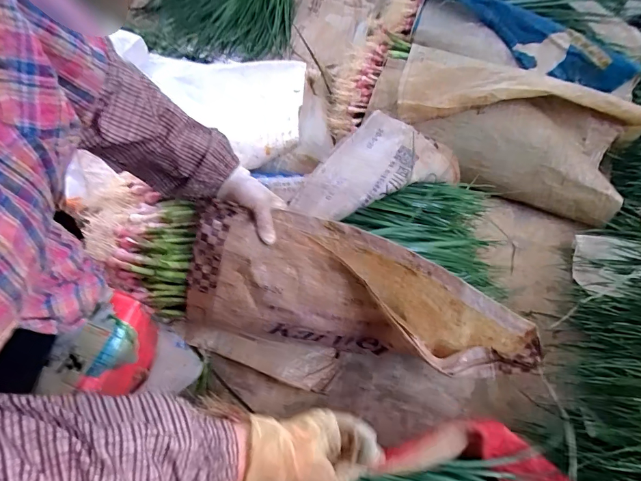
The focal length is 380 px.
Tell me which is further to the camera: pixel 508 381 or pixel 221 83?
pixel 221 83

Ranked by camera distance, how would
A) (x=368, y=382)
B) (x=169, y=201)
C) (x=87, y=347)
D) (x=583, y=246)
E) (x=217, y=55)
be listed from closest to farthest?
(x=87, y=347) → (x=169, y=201) → (x=368, y=382) → (x=583, y=246) → (x=217, y=55)

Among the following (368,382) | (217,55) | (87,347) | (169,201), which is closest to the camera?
(87,347)

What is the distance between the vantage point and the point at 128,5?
1.323 m

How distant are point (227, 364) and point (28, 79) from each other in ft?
1.941

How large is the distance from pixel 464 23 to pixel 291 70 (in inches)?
17.97

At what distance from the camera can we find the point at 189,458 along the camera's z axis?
12.43 inches

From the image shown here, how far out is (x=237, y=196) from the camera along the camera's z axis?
54.2 cm

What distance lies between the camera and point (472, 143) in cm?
84.0

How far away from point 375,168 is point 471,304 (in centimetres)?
28.4

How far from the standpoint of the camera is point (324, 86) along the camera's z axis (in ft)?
3.288

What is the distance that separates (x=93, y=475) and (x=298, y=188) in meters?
0.463

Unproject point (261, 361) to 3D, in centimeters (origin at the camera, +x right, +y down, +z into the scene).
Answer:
(-10.5, 21.5, 68.3)

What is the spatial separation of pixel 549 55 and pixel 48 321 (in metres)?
1.131

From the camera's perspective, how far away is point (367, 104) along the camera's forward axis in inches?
36.74

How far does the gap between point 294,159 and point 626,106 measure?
71.7cm

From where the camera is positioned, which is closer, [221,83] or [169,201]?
[169,201]

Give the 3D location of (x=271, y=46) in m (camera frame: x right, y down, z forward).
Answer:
(-0.154, -0.612, 1.207)

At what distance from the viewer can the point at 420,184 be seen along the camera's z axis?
2.221 feet

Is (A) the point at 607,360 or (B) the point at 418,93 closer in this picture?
(A) the point at 607,360

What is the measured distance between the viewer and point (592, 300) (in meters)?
0.695

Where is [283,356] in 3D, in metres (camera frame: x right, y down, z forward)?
(-0.067, 0.208, 0.689)

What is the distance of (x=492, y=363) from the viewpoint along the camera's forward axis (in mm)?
503
